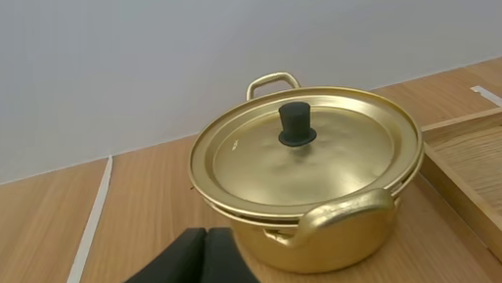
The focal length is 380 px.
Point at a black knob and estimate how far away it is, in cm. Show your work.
Pixel: (296, 123)
Endpoints: (290, 102), (299, 146)
Apparent size = sqrt((299 - 290)^2 + (146 - 102)^2) = 45 px
True size: about 3.3 cm
Distance = focal length * true size / apparent size = 380 * 3.3 / 45 = 27.9 cm
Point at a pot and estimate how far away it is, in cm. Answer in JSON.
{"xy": [324, 245], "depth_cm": 24.4}
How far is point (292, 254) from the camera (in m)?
0.25
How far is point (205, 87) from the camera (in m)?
0.47
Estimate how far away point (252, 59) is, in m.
0.46
